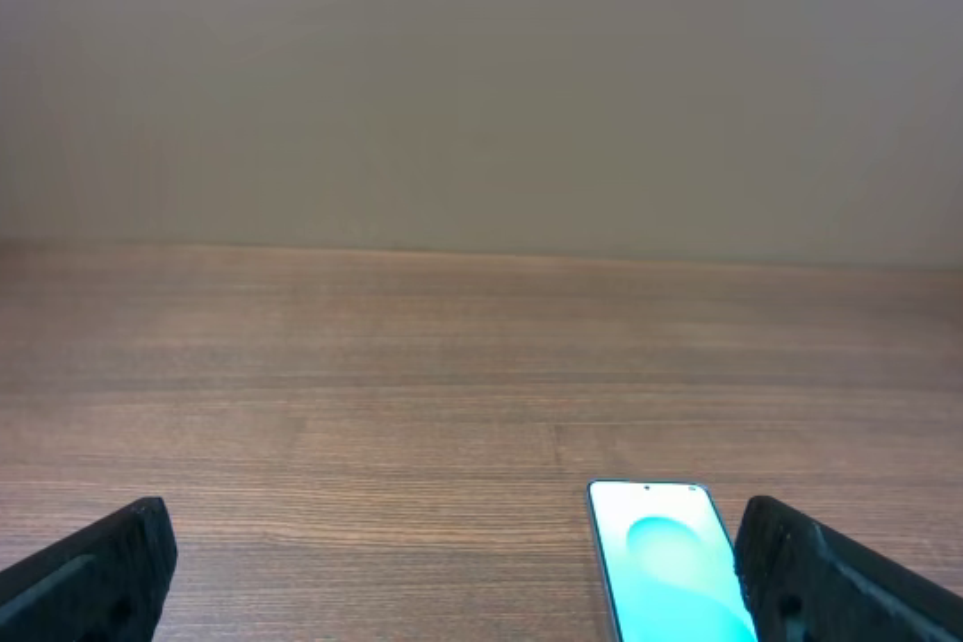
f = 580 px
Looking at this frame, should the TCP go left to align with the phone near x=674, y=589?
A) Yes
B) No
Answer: B
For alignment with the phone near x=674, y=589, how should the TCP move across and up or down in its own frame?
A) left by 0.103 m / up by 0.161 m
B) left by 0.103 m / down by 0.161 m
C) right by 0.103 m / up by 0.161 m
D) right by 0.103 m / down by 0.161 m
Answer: D
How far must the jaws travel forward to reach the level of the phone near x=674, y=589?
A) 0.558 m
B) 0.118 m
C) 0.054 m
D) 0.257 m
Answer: B
